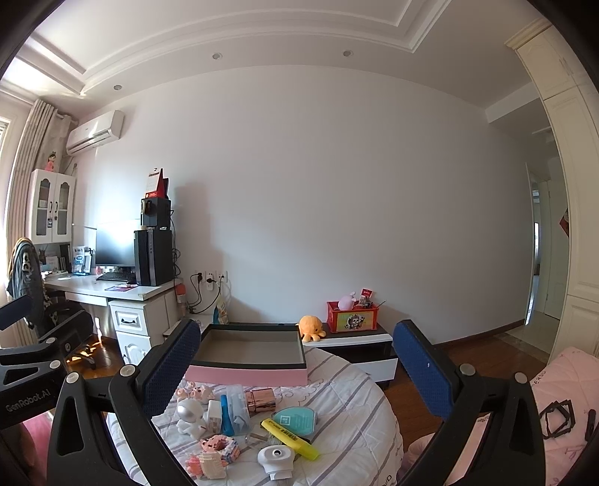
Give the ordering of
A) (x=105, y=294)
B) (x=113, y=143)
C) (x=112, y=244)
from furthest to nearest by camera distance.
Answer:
(x=113, y=143) → (x=112, y=244) → (x=105, y=294)

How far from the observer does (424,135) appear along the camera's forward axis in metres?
1.635

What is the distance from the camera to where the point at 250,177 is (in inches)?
63.09

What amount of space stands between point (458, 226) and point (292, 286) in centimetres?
156.6

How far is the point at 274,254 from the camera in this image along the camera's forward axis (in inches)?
64.37

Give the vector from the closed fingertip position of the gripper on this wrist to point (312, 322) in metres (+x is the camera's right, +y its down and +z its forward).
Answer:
(0.104, 0.372, 1.253)

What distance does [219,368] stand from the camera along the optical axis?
43.9 cm

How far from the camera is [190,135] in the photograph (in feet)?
5.134

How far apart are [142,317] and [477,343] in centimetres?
290.5

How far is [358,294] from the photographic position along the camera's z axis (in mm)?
1676

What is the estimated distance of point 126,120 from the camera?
4.980ft

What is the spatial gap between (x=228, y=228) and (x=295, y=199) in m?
0.529

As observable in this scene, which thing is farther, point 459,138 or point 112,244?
point 459,138

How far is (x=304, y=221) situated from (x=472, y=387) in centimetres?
160.9

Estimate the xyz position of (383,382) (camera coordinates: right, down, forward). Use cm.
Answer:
(60.5, 87.3, 133.9)

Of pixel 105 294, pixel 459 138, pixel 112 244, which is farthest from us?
pixel 459 138

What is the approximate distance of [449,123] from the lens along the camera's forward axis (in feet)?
5.352

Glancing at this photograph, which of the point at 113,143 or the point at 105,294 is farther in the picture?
the point at 113,143

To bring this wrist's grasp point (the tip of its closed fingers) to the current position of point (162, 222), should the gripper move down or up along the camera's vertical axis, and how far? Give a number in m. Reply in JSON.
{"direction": "up", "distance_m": 0.270}

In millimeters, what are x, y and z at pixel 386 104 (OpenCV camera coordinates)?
(803, -1340, 1605)

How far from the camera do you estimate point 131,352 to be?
43.12 inches

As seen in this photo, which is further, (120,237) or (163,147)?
(163,147)

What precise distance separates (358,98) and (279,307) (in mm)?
1854

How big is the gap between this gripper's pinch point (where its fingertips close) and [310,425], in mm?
283

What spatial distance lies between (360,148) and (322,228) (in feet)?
2.359

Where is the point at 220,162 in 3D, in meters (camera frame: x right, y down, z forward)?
(-0.569, -0.712, 1.587)

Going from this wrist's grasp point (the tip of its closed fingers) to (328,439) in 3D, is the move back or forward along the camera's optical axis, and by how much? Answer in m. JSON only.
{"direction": "forward", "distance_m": 0.155}
